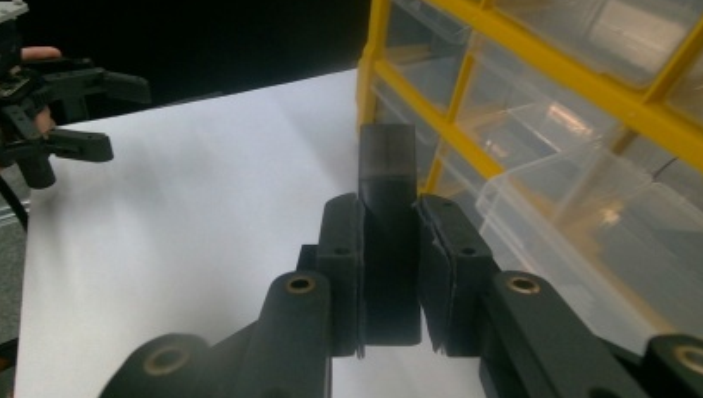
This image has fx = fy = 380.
Operator: In this picture, how far from the camera is pixel (333, 131)? No need to be exact.
Robot: 20 in
Operator: Which has the larger distance to the camera, pixel (526, 42) or pixel (192, 243)?
Robot: Pixel (192, 243)
Operator: What's the length of the vector from pixel (660, 114) to pixel (200, 81)? No need to be exact.
Robot: 28 in
